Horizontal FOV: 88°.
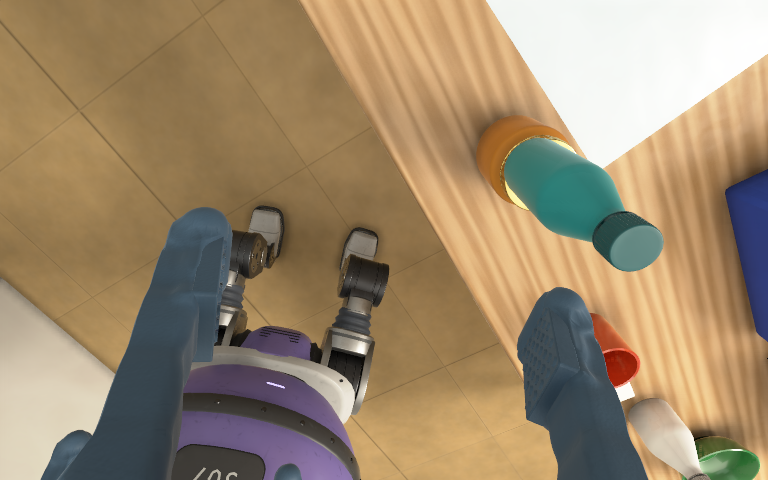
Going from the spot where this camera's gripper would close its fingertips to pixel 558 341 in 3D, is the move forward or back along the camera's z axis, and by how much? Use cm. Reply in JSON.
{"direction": "back", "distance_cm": 2.5}

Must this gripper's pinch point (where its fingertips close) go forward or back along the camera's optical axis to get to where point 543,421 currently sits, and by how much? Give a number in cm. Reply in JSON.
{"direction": "back", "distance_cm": 2.6}

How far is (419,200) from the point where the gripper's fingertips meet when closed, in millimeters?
403

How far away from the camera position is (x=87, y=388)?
1560 millimetres

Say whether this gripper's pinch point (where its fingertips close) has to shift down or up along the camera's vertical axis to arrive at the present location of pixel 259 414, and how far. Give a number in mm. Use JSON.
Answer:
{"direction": "down", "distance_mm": 234}

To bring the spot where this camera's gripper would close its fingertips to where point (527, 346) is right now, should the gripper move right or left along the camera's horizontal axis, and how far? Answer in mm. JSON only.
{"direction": "right", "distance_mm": 48}

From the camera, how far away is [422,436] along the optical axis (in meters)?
1.860

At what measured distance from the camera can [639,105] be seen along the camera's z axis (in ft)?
1.565

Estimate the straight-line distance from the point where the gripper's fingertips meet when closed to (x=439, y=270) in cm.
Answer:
135.5

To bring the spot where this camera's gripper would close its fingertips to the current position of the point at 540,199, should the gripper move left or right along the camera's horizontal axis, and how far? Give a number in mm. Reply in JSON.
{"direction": "right", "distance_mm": 120}

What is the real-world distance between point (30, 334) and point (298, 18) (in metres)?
1.490

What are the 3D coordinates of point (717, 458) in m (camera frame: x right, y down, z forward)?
(0.624, 0.409, 0.743)

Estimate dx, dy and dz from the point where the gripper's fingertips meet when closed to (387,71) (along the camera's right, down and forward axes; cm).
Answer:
(0.4, -21.0, 32.5)

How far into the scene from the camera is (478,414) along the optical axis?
5.900ft

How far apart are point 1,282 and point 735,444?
217.6 centimetres

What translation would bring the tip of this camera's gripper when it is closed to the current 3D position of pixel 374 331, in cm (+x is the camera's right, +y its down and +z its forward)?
(-3.8, 35.2, 145.7)

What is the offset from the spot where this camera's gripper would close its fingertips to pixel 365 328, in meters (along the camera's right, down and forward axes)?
(-0.047, 0.209, 0.871)

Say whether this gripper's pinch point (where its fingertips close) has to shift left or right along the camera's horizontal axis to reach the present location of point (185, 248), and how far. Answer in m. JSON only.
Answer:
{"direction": "left", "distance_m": 0.053}

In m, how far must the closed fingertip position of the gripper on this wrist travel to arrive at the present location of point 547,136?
0.324

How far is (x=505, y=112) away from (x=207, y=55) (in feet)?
3.338
